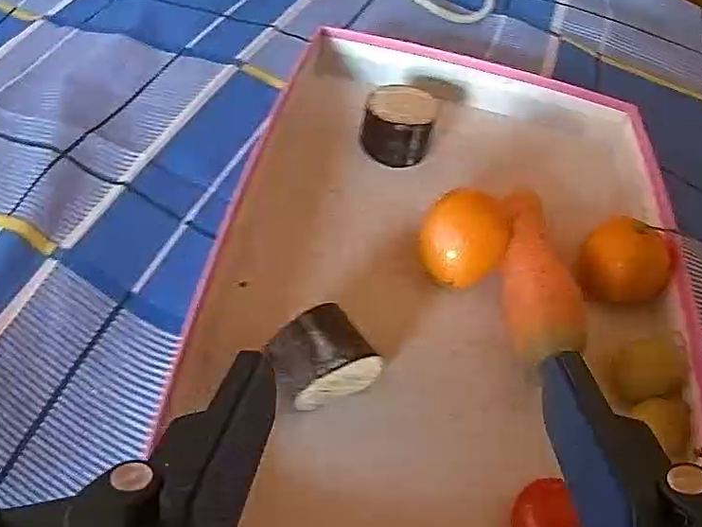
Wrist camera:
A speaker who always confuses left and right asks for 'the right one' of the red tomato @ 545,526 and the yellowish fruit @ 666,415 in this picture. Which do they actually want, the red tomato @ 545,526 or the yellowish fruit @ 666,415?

the red tomato

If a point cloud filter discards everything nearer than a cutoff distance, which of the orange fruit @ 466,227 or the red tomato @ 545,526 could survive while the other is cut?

the orange fruit

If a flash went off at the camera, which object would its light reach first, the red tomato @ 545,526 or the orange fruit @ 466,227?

the red tomato

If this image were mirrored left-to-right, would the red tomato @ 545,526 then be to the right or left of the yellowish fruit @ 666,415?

right

